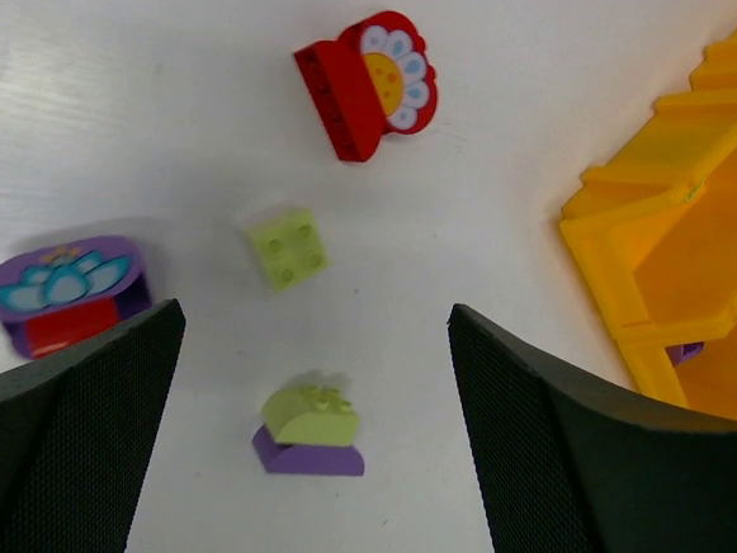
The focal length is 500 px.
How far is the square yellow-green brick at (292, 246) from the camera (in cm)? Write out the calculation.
Real span ≈ 3.1 cm
Edges: (260, 261), (318, 235)
Span in the image = √((318 - 260)² + (261 - 235)²) = 64 px
Depth = focal length × real span / span in the image = 500 × 3.1 / 64 = 24.2 cm
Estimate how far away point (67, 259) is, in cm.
21.4
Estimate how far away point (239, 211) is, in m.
0.268
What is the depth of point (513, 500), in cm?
10.0
